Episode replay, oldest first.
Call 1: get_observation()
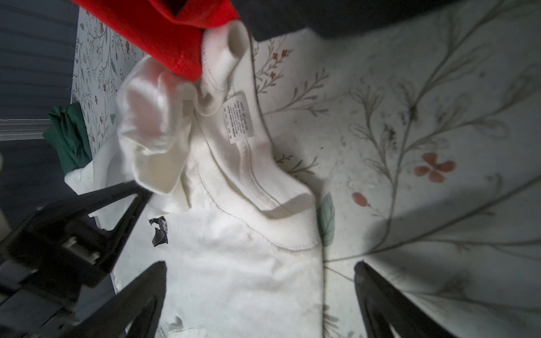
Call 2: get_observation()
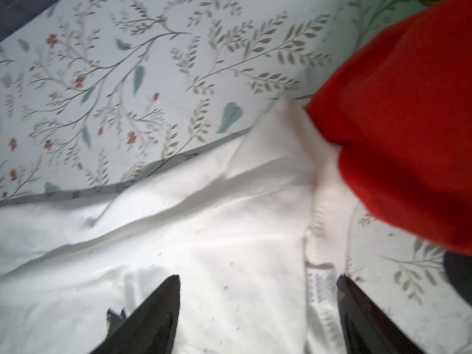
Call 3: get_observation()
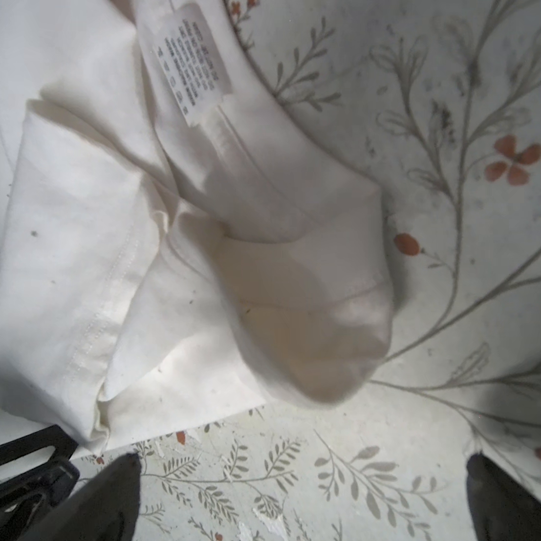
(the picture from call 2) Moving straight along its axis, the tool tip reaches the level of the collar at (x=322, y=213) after 7.3 cm.
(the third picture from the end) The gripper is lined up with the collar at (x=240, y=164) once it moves 1.3 cm to the left and 2.4 cm up.
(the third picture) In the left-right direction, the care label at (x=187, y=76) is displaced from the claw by 4.0 cm to the left.
